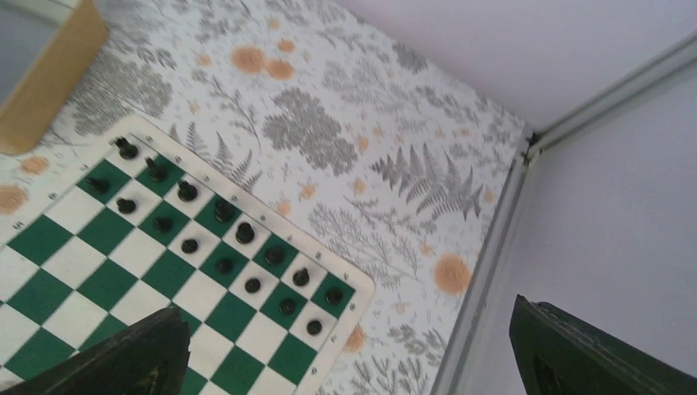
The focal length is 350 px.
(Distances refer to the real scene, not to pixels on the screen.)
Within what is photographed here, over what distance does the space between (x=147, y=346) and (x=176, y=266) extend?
30.2 cm

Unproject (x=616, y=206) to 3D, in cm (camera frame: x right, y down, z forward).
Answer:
(26.3, 0.6, 34.5)

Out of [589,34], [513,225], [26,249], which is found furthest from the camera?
[513,225]

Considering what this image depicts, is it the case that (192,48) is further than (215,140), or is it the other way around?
(192,48)

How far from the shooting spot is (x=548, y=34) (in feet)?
1.370

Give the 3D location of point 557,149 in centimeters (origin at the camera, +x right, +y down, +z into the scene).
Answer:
(29.5, -7.3, 49.7)

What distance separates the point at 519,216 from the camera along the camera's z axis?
0.478m

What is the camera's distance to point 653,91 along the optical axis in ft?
1.254

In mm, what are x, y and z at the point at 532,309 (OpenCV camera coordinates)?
(46, 28, 89)

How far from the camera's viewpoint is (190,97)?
1.338 feet

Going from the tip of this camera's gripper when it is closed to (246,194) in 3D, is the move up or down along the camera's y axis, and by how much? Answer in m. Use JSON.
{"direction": "up", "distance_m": 0.040}

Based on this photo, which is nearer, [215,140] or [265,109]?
[215,140]

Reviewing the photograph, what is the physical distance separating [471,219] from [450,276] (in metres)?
0.082

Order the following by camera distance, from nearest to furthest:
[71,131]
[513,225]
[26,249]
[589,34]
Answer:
1. [26,249]
2. [71,131]
3. [589,34]
4. [513,225]

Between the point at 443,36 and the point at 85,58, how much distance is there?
43.5cm

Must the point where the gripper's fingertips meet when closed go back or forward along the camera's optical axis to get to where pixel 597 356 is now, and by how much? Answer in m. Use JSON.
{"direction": "back", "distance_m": 0.029}

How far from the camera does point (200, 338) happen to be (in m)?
0.335

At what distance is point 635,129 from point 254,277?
0.435 meters

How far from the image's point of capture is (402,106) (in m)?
0.479

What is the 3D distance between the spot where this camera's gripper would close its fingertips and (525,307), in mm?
44

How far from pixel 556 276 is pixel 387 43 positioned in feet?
1.224

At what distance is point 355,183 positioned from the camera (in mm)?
427

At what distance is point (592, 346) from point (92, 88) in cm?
48.0

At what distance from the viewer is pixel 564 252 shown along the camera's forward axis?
376 millimetres

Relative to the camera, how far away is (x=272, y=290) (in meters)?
0.365

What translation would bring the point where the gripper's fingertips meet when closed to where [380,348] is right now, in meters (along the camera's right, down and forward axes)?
(0.030, 0.124, 0.280)

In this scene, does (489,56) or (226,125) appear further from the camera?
(489,56)
